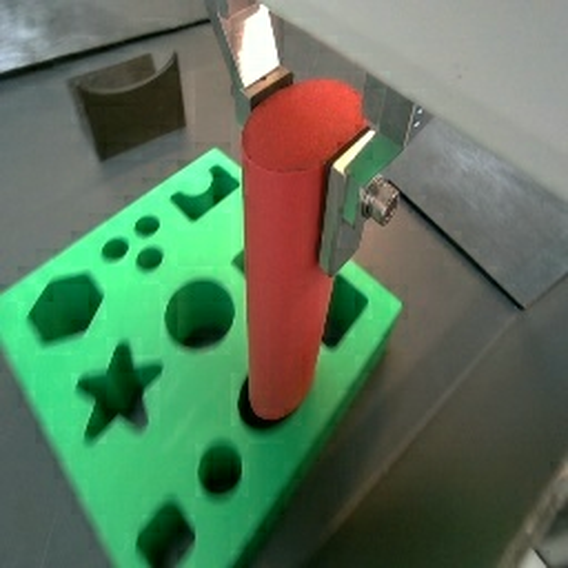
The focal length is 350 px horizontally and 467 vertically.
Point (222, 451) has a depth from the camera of 224 millimetres.
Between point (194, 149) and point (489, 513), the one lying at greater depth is point (194, 149).
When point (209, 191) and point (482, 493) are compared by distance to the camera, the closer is point (482, 493).
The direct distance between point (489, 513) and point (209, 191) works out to 291 millimetres.
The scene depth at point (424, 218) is 405 millimetres.
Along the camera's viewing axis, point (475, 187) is 375 millimetres out.
